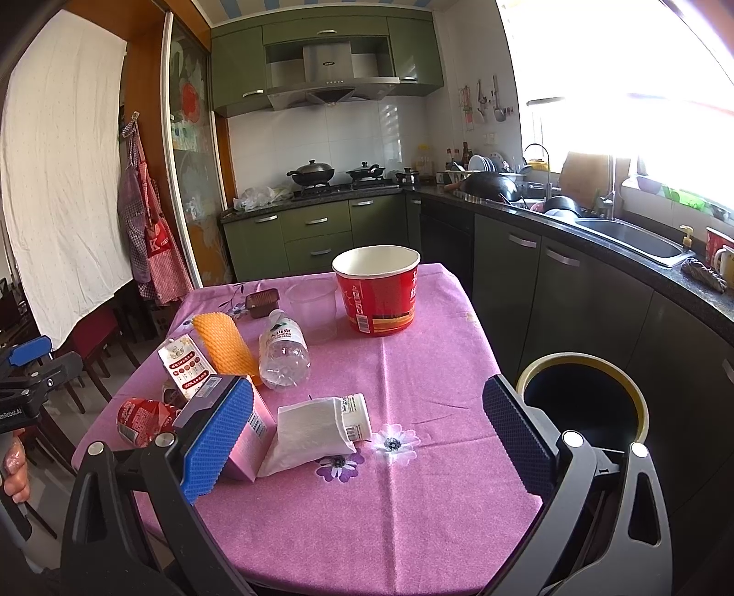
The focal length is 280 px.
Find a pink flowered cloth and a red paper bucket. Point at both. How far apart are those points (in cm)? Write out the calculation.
Pink flowered cloth: at (436, 367), depth ≈ 34.5 cm
Red paper bucket: at (379, 294), depth ≈ 37.8 cm
Gap across the image ≈ 11.8 cm
Depth gap = 37.8 - 34.5 = 3.3 cm
Distance = √(gap across the image² + depth gap²) = √(11.8² + 3.3²) = 12.3 cm
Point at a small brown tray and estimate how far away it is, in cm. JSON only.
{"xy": [263, 303], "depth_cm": 51.7}
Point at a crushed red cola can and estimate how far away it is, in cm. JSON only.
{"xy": [140, 420], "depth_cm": 21.6}
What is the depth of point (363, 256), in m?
0.459
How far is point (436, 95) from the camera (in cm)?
178.9
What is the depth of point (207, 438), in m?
0.071
